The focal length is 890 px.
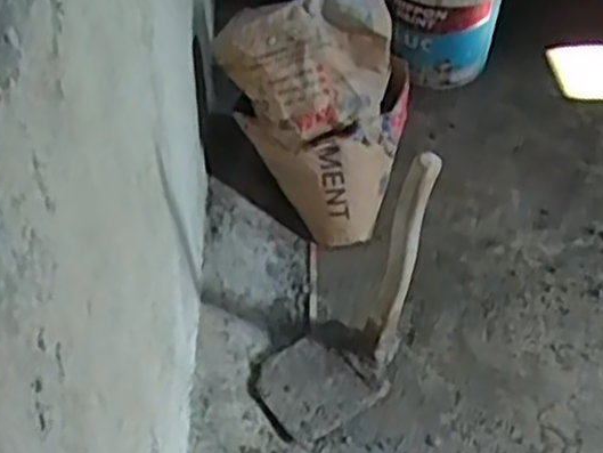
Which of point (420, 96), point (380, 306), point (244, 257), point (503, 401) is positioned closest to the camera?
point (380, 306)

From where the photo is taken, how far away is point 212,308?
5.192 ft

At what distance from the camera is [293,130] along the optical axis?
1571mm

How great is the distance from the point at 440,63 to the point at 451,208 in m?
0.41

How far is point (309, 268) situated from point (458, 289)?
290 mm

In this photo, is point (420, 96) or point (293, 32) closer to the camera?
point (293, 32)

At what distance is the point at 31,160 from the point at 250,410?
965 mm

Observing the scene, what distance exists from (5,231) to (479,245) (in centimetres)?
133.6

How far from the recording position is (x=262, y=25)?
1514 millimetres

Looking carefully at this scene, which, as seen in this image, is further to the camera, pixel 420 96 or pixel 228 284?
pixel 420 96

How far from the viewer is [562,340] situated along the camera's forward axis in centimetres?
160.8

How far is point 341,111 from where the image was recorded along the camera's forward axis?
1.57 metres

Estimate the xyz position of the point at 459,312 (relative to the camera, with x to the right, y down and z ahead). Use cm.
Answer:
(29.6, 16.0, 165.8)

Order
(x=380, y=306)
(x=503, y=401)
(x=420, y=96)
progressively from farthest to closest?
1. (x=420, y=96)
2. (x=503, y=401)
3. (x=380, y=306)

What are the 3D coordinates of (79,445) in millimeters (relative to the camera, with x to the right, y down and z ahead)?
(-172, 169, 692)

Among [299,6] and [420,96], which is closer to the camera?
[299,6]

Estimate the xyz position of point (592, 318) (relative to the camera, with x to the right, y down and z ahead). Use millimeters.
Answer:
(536, 170, 1632)

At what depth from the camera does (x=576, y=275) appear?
169.6 cm

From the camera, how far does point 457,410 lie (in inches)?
60.00

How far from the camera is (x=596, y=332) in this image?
161.7cm

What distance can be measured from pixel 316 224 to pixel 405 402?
0.40 metres

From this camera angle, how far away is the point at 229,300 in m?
1.61

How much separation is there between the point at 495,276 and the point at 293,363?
0.44 meters
